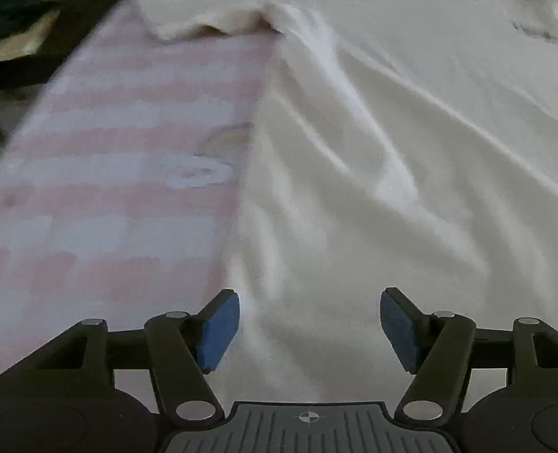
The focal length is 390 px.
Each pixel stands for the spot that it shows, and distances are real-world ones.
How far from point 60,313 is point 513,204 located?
0.886 ft

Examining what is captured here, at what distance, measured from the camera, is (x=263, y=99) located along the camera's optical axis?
273 mm

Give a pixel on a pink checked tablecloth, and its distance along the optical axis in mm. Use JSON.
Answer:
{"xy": [113, 168], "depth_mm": 235}

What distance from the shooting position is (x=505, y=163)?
0.233 meters

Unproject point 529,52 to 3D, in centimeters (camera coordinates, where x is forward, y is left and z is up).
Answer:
(34.2, -28.5, 19.7)

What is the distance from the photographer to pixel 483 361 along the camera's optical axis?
0.085 meters

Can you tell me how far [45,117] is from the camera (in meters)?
0.270

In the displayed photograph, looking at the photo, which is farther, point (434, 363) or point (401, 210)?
point (401, 210)

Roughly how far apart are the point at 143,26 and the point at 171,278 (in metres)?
0.302

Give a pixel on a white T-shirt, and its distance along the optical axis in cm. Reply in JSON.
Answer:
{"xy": [440, 116], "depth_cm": 25.9}

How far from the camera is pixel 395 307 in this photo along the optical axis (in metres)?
0.116

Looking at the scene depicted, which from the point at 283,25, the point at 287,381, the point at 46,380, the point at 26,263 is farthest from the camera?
the point at 283,25

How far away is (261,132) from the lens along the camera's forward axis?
0.252 metres

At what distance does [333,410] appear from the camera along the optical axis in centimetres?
6.2

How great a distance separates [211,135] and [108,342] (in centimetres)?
18.7

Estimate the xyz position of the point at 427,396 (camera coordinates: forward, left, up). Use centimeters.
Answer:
(6.4, -2.7, -3.2)

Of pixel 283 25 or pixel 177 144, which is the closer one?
pixel 177 144

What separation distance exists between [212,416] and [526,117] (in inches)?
12.69

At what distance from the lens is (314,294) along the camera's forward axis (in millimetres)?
185
